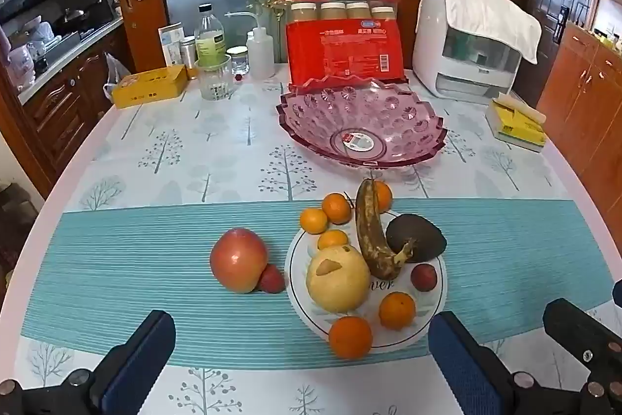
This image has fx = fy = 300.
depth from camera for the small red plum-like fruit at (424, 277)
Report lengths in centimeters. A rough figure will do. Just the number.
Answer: 32
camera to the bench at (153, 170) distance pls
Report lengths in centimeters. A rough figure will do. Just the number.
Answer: 47
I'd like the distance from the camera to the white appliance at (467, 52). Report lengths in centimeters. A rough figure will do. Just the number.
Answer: 53
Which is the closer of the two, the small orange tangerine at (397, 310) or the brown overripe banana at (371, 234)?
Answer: small orange tangerine
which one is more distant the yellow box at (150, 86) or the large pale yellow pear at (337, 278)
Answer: yellow box
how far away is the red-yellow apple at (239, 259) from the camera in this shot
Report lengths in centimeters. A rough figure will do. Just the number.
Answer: 30
